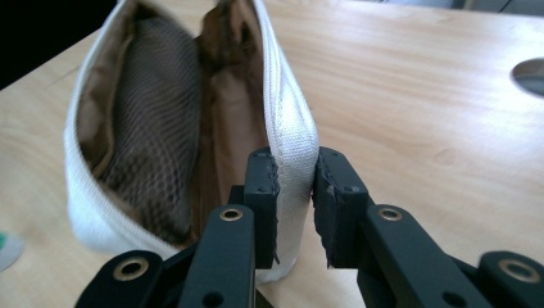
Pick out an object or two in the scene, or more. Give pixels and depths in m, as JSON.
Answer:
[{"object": "white fabric wall", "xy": [291, 154], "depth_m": 0.095}]

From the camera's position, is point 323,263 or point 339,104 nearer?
point 323,263

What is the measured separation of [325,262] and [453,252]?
0.227 ft

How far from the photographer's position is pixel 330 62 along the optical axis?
27.0 cm

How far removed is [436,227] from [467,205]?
2.4 centimetres

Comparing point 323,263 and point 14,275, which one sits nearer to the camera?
point 323,263

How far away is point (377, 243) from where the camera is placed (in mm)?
64

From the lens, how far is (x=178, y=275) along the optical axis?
63 millimetres

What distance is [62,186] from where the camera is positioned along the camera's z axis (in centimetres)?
24.0

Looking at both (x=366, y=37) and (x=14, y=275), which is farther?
(x=366, y=37)

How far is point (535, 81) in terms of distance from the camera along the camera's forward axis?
8.28 inches

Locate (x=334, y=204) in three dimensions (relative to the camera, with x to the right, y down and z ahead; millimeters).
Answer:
(18, 14, 78)

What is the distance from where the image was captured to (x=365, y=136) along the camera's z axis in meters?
0.208

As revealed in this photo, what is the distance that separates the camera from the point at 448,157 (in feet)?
0.606

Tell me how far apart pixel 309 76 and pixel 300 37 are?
2.75 inches

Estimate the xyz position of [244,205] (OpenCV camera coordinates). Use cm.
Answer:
(-0.7, 1.4, 7.5)

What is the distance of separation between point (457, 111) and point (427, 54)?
0.240 feet

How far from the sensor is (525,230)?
150mm
